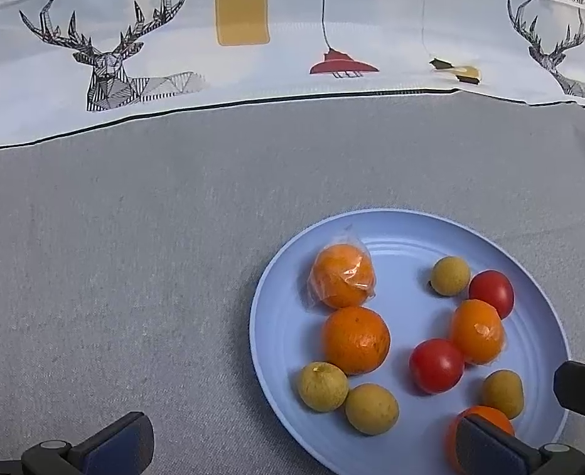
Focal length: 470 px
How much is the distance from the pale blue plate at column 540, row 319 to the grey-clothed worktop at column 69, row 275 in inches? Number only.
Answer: 12.5
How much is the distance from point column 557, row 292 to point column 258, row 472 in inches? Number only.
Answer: 10.3
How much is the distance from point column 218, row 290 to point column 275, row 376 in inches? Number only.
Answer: 3.1
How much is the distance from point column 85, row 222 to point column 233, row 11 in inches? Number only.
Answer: 12.6
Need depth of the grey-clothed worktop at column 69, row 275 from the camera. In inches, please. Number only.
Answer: 11.4
